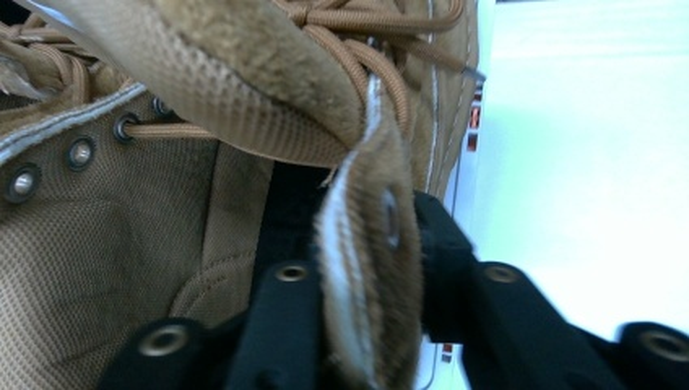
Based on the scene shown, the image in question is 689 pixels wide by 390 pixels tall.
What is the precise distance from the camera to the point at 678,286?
293 mm

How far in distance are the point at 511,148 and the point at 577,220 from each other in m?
0.087

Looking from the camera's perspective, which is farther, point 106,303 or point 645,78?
point 645,78

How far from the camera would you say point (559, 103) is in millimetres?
328

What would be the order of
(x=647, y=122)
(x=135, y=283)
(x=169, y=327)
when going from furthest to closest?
(x=647, y=122) → (x=135, y=283) → (x=169, y=327)

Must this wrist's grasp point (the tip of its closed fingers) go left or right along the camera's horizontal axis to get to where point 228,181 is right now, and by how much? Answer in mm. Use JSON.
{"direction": "left", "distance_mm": 52}

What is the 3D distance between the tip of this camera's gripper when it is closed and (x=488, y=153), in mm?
268

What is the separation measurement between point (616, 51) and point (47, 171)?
41.5 cm

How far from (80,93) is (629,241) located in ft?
1.268

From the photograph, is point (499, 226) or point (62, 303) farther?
point (499, 226)

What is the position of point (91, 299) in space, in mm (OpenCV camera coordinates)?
(-53, 22, 74)

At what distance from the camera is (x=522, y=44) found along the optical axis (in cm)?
34.2

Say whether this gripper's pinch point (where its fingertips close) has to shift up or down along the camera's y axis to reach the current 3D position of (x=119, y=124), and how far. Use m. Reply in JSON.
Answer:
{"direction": "up", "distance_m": 0.023}

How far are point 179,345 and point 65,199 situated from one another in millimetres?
41

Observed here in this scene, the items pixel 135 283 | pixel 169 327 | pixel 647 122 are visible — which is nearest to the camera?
pixel 169 327

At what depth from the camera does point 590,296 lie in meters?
0.309

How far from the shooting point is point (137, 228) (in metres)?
0.089

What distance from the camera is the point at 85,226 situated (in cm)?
7.4

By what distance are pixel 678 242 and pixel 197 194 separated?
0.377 metres

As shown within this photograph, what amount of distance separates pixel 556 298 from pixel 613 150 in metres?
0.142

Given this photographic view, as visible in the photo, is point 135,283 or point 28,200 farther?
point 135,283

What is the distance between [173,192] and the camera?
101mm

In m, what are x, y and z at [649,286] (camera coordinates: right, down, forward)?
(0.260, 0.078, 0.298)

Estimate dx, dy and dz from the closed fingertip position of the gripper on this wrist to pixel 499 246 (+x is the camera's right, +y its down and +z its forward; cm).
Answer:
(13.8, 4.2, 22.0)

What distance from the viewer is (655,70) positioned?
309 millimetres

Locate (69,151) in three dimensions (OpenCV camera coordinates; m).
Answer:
(-0.056, -0.009, 0.072)

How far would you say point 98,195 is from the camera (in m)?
0.078
